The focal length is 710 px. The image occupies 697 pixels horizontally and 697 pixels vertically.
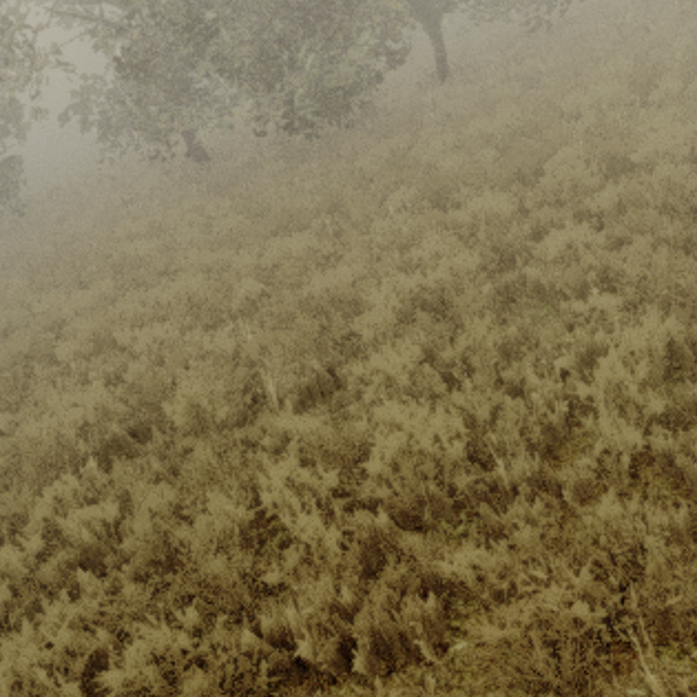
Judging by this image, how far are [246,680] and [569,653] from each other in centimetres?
155

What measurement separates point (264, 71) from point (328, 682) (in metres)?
13.5

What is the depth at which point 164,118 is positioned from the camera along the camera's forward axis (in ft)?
52.1

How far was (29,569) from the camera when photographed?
218 inches

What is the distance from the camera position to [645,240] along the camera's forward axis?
657cm

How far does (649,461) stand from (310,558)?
2294 mm

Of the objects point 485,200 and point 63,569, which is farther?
point 485,200

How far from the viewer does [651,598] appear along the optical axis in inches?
145

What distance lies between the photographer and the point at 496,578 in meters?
4.12

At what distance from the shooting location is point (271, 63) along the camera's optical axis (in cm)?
1367

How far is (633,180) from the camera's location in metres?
7.75

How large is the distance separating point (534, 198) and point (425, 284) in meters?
2.46

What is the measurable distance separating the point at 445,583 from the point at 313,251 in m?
6.13

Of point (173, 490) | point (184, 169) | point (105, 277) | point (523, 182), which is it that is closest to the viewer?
point (173, 490)

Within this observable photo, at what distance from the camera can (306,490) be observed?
4.99 metres

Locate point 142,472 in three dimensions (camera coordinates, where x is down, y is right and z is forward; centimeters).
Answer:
(112, -194, 665)

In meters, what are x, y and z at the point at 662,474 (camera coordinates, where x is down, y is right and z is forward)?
(0.73, 1.91, 4.73)

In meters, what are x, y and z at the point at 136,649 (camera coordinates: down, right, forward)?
(1.56, -1.14, 3.89)

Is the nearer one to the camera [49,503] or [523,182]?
[49,503]

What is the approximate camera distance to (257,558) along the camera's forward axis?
16.1 feet

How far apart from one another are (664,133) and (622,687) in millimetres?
6434

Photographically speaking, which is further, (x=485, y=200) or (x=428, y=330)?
(x=485, y=200)

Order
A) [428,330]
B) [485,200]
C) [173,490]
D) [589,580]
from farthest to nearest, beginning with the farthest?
1. [485,200]
2. [428,330]
3. [173,490]
4. [589,580]
